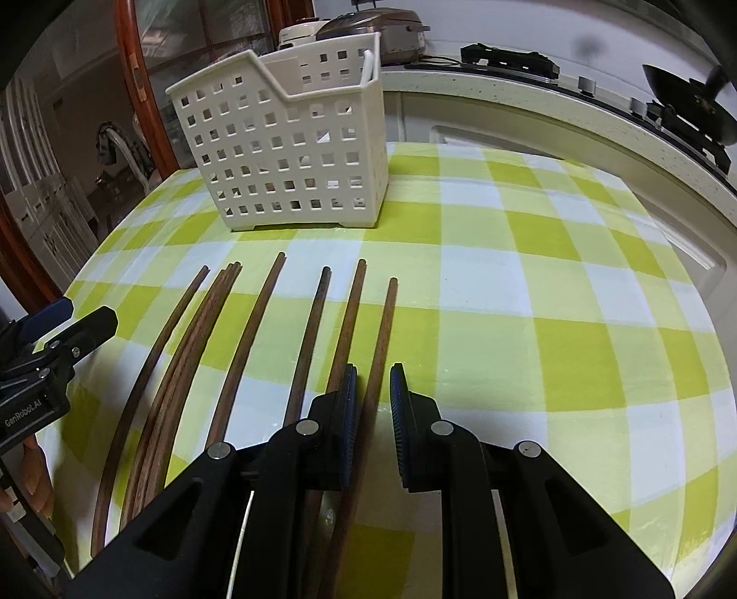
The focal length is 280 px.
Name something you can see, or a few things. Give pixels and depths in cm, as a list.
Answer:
- basket (290, 152): 16.8 cm

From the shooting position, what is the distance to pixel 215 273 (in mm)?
203

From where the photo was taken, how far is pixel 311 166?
176 millimetres

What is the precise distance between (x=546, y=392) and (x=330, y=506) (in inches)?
4.51

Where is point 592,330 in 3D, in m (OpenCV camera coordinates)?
(0.135, 0.016, 0.135)

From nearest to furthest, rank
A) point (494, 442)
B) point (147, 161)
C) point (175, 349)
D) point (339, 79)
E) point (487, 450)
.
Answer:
point (487, 450), point (494, 442), point (175, 349), point (339, 79), point (147, 161)

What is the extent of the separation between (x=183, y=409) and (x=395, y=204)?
221 millimetres

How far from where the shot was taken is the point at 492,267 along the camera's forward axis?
17.6 cm

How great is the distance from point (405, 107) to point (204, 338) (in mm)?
509

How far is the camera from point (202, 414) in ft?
0.42

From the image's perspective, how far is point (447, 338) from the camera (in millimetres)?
146

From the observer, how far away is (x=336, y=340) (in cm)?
15.2

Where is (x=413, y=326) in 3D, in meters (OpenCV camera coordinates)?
(0.023, 0.012, 0.153)

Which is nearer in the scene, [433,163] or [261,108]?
[261,108]

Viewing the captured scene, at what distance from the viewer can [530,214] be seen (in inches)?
8.40

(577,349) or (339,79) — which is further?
(339,79)

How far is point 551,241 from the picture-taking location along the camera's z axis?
0.19 metres
